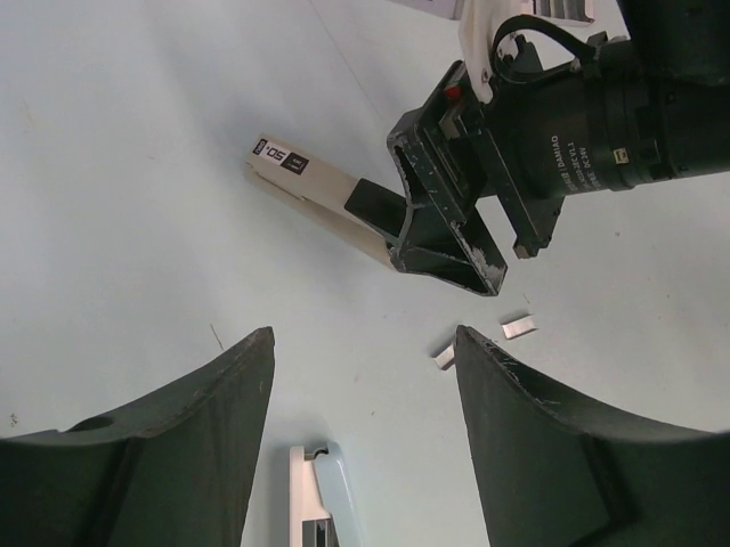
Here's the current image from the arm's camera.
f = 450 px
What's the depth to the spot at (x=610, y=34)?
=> About 40.3 cm
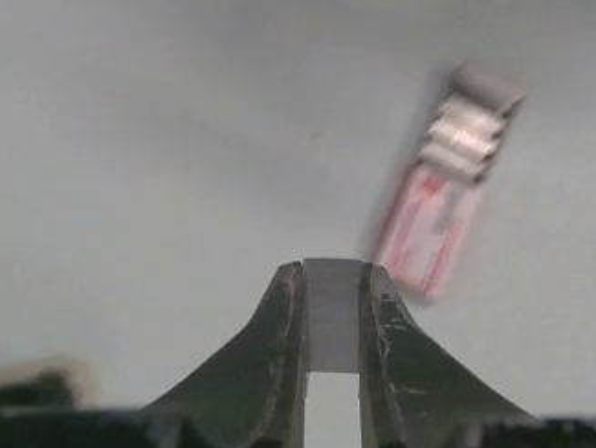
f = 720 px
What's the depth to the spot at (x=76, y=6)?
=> About 38.3 cm
